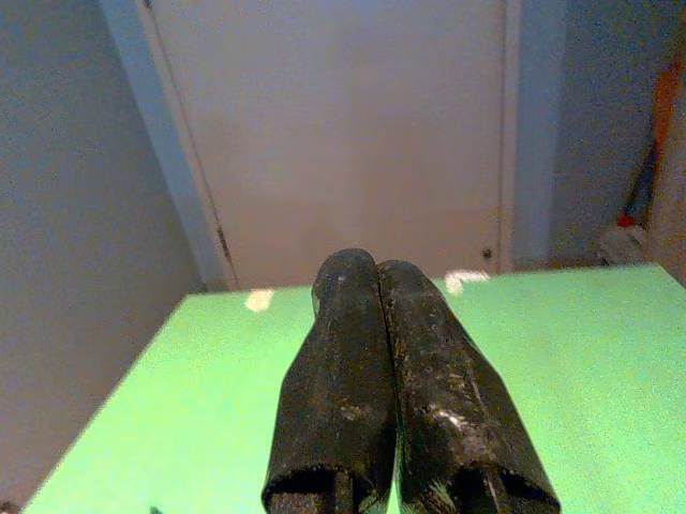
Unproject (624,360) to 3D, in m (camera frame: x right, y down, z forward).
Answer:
(0.235, 0.089, 0.359)

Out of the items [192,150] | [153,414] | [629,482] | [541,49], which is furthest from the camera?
[192,150]

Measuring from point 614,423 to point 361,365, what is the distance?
0.335 meters

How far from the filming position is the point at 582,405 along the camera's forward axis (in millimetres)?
329

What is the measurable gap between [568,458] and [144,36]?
1197mm

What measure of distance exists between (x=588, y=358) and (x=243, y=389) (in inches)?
12.14

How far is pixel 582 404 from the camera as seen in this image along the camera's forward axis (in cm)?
33.0

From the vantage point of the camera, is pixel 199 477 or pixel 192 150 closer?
pixel 199 477

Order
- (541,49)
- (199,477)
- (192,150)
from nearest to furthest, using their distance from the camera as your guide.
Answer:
(199,477), (541,49), (192,150)

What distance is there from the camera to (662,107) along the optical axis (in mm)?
897

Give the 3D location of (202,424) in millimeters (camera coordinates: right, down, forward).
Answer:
(-124, 151, 380)

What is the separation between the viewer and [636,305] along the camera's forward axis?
16.18 inches

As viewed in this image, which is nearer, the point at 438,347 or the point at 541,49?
the point at 438,347

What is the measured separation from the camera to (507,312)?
1.421 feet

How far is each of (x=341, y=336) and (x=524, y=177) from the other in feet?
3.741

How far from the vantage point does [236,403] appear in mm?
395

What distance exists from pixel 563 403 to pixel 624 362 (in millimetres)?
72

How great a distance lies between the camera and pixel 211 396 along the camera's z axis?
40.8cm

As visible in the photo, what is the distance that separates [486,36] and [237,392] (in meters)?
0.924

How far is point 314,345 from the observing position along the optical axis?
2.58 inches

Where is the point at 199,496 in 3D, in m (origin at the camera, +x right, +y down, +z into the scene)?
(-0.106, 0.181, 0.321)

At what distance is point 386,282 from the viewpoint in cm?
8.5

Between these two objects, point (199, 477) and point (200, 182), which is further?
point (200, 182)
